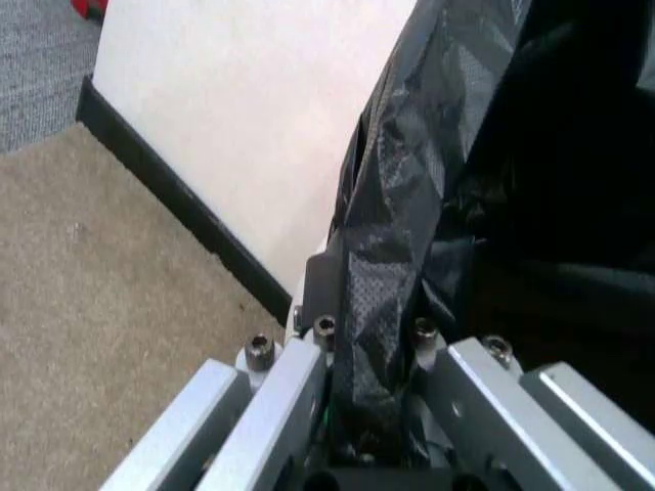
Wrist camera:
(1) Tell me the distance from the viewpoint to point 181,329. Give it in millimetres. Leave out the unit.
Solution: 471
(2) Tell me the distance from the viewpoint to point 409,227. Give it in millimetres. Leave out the unit.
Solution: 85
(3) Tell me the distance from the viewpoint to point 186,327. Give it in millimetres. Leave out the unit.
Solution: 477
(4) Tell me the distance from the viewpoint to point 201,352. Give it in millimetres. Leave out the unit.
Solution: 474
(5) Tell me the distance from the viewpoint to point 285,430. Give it in millimetres. Leave out the unit.
Solution: 69
